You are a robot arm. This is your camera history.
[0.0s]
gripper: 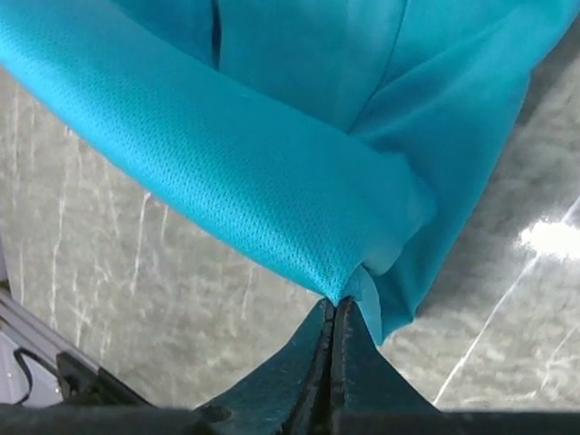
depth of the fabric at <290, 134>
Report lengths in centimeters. Depth: 18.8 centimetres.
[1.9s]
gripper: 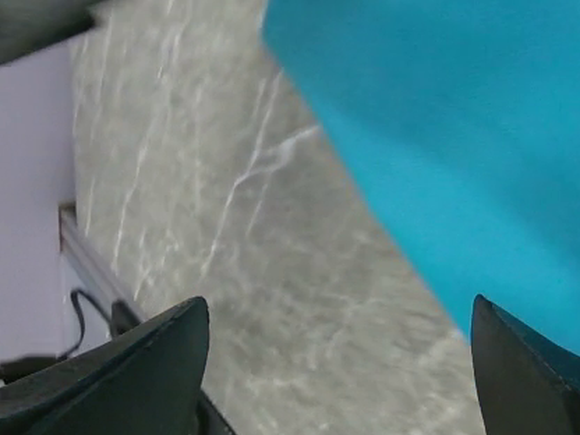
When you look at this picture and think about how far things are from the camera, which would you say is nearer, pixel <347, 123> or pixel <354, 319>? Pixel <347, 123> is in front.
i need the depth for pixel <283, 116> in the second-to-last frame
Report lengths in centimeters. It's 19.5 centimetres away.
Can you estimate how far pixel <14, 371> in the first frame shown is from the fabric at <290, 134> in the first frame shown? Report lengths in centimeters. Estimated: 80.7 centimetres.
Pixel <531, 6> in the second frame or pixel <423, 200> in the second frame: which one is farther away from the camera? Pixel <423, 200> in the second frame sits farther back.
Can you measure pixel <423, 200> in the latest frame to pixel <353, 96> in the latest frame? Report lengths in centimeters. About 5.8 centimetres apart.
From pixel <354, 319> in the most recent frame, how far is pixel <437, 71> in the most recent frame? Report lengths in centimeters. Looks like 15.5 centimetres.
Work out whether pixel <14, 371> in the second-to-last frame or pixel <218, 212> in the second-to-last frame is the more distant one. Pixel <14, 371> in the second-to-last frame is further away.
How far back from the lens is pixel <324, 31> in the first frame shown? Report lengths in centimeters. About 29.7 centimetres.
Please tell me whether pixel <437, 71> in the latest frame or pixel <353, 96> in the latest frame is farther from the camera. Pixel <353, 96> in the latest frame is further.
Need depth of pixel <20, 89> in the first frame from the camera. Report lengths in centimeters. Maybe 59.2 centimetres.
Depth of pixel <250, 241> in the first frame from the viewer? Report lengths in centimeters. The camera is 15.7 centimetres from pixel <250, 241> in the first frame.
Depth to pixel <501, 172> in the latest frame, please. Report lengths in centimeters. It's about 20.1 centimetres away.
